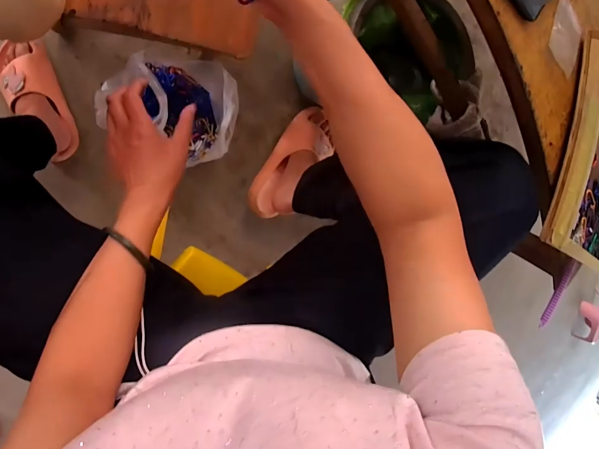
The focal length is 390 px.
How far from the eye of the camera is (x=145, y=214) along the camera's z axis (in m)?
0.373

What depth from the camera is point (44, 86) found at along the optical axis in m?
0.532

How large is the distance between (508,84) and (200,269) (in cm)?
48.3

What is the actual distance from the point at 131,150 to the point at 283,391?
29.7 centimetres

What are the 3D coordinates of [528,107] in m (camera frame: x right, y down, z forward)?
(0.280, -0.134, 0.388)

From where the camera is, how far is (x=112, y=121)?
38.5cm

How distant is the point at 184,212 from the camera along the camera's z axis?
77.6cm

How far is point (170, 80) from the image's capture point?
632 millimetres

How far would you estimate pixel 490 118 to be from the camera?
1.057 m

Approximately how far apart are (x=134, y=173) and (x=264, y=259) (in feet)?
1.558

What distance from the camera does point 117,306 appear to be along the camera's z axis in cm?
31.9

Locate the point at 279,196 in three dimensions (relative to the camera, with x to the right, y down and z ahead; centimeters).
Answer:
(-3.6, -5.1, 71.3)

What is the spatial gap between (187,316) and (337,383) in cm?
39.1

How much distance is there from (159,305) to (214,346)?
0.793 ft

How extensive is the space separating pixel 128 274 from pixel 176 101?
0.411 metres

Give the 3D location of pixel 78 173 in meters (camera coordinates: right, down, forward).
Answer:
(-0.426, -0.103, 0.665)

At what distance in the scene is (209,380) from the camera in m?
0.242

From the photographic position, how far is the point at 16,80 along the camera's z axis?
0.487 m
